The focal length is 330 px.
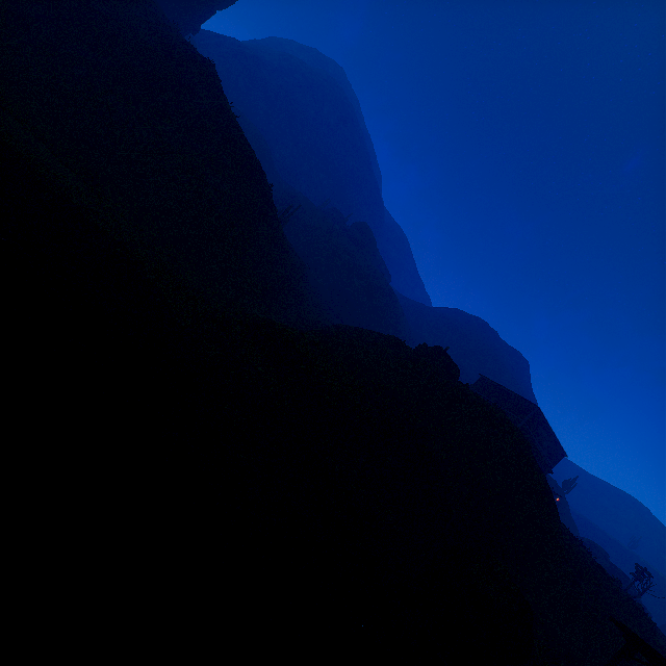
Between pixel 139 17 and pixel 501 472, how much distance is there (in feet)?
149

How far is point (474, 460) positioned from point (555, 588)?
7115 mm

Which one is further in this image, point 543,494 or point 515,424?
point 515,424

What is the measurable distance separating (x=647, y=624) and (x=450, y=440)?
74.2ft

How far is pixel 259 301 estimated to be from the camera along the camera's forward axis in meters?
27.9

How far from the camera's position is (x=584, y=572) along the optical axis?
20203mm

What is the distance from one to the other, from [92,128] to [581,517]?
110m

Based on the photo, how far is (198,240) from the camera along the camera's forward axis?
74.7 ft

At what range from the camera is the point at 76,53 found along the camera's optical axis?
20.5m

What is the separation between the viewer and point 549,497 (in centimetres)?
1914

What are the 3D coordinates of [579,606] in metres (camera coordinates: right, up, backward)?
(13.27, -14.73, -17.95)

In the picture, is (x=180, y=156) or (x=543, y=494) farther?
(x=180, y=156)

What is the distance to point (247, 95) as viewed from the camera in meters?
78.5

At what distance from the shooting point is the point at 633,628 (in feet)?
65.5

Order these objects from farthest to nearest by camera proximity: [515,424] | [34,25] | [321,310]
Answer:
[321,310], [515,424], [34,25]

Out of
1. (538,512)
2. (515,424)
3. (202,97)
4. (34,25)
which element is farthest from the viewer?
(515,424)

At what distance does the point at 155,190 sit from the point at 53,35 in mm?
10415

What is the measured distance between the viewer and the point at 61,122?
60.3ft

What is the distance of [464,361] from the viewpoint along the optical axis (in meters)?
72.1

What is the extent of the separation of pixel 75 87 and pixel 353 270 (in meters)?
44.0

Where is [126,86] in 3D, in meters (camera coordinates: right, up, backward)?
(-13.51, 16.10, -21.78)

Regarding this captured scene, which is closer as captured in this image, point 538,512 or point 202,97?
point 538,512

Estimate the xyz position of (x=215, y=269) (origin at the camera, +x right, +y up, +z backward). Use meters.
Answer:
(-8.36, 4.57, -23.78)
